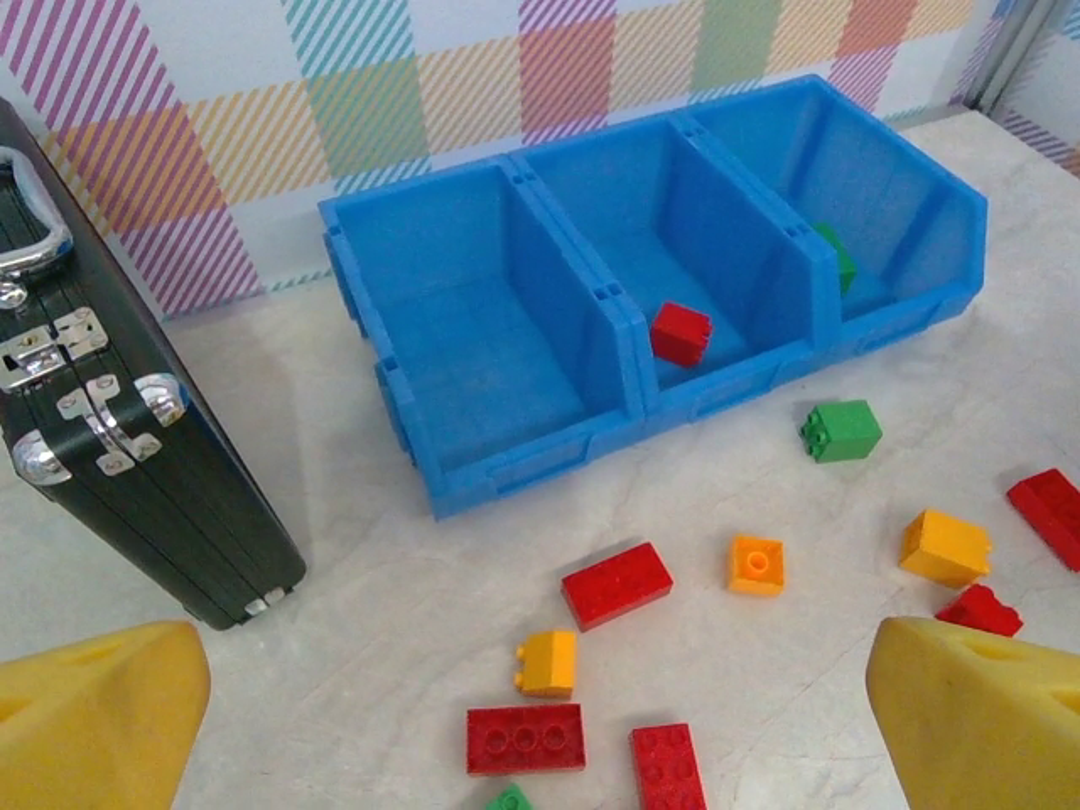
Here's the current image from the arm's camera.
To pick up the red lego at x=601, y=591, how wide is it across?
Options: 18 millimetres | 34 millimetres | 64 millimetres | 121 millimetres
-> 34 millimetres
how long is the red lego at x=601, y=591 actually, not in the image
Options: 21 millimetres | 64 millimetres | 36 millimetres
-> 64 millimetres
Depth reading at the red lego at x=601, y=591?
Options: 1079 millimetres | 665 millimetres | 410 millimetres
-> 410 millimetres
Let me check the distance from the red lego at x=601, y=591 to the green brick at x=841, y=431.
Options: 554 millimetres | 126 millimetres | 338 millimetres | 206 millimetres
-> 206 millimetres
